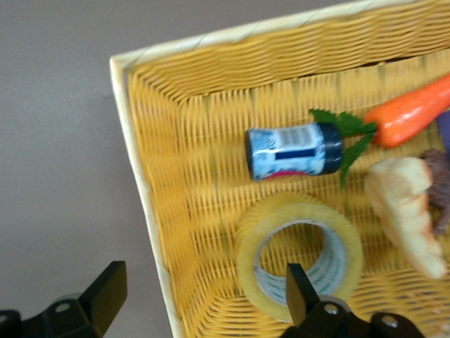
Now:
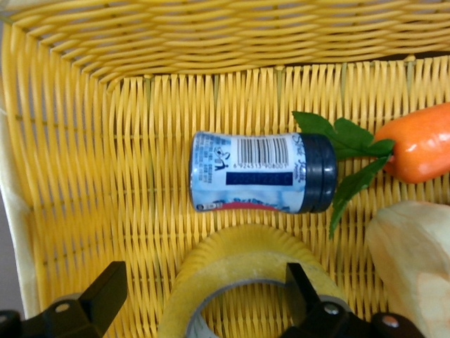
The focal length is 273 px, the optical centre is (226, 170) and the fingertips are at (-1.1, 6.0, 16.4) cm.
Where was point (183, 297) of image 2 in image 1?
[251, 240]
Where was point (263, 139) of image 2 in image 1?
[294, 129]
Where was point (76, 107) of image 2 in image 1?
[164, 120]
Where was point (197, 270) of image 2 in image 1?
[257, 222]
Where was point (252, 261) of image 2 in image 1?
[290, 210]
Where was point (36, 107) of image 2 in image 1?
[147, 123]
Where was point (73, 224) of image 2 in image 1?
[170, 200]
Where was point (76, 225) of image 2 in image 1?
[171, 200]
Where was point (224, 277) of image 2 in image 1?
[274, 224]
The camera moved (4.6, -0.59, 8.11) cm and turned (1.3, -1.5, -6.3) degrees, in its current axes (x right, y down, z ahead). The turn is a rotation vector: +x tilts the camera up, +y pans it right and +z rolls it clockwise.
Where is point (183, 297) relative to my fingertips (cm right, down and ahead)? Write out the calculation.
Same point in image 1: (251, 240)
Lens distortion: small
With the camera's turn undone = (251, 240) rotated by (-1.3, 1.5, 6.3) degrees = (250, 250)
Parallax in x = 250 - 183 = 67 px
Pixels from centre = 250 - 226 = 24 px
Depth = (focal length × move right - pixels from centre × move ahead) / parallax = (273 × 4.6 - 24 × 8.11) / 67 = (1255.8 - 194.64) / 67 = 1061.16 / 67 = 15.8 cm
Right of the camera = (x - centre x) × depth / focal length = (183 - 226) × 15.8 / 273 = -2.5 cm
Down from the camera = (y - centre y) × depth / focal length = (297 - 170) × 15.8 / 273 = 7.4 cm
From the fingertips = (right, down, depth) - fingertips = (-2.5, 7.4, 15.8) - (-1.1, 6.0, 16.4) = (-1.4, 1.4, -0.6) cm
If I closed now, would that point be between the fingertips? maybe
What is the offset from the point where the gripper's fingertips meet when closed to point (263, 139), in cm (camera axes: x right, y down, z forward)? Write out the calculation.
Same point in image 1: (294, 129)
Lens distortion: small
With the camera's turn undone = (294, 129) rotated by (-1.3, 1.5, 6.3) degrees = (305, 143)
Parallax in x = 305 - 263 = 42 px
Pixels from centre = 305 - 226 = 79 px
Depth = (focal length × move right - pixels from centre × move ahead) / parallax = (273 × 4.6 - 79 × 8.11) / 42 = (1255.8 - 640.69) / 42 = 615.11 / 42 = 14.6 cm
Right of the camera = (x - centre x) × depth / focal length = (263 - 226) × 14.6 / 273 = 2.0 cm
Down from the camera = (y - centre y) × depth / focal length = (139 - 170) × 14.6 / 273 = -1.7 cm
From the fingertips = (right, down, depth) - fingertips = (2.0, -1.7, 14.6) - (-1.1, 6.0, 16.4) = (3.1, -7.7, -1.8) cm
If I closed now, would that point be between the fingertips? no
